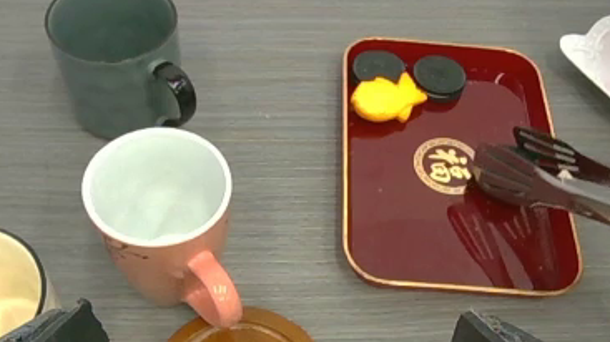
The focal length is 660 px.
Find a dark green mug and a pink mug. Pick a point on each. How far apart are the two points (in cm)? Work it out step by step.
Dark green mug: at (112, 25), depth ≈ 49.1 cm
Pink mug: at (157, 186), depth ≈ 40.8 cm
Offset across the image ≈ 14.0 cm
Depth offset = 49.1 − 40.8 = 8.3 cm
Distance = √(offset across the image² + depth offset²) = √(14.0² + 8.3²) = 16.3 cm
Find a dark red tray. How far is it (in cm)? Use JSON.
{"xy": [423, 228], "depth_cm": 47.5}
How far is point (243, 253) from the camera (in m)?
0.46
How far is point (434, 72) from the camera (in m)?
0.54
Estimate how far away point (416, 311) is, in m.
0.44
